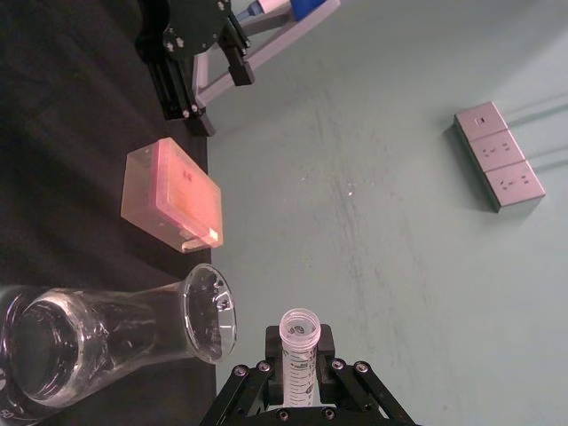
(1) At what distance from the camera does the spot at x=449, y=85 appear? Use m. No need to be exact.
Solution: 0.86
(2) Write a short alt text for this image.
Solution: A robot gripper grasps a small tube at a lab workspace with glassware.
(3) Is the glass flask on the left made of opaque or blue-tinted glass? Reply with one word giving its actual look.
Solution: Clear
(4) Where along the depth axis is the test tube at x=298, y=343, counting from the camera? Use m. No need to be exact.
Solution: 0.14
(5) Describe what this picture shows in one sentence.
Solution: A black gripper holds a small capped tube above a grey surface, with a clear glass flask, a pinkish-orange box and a power outlet block nearby.
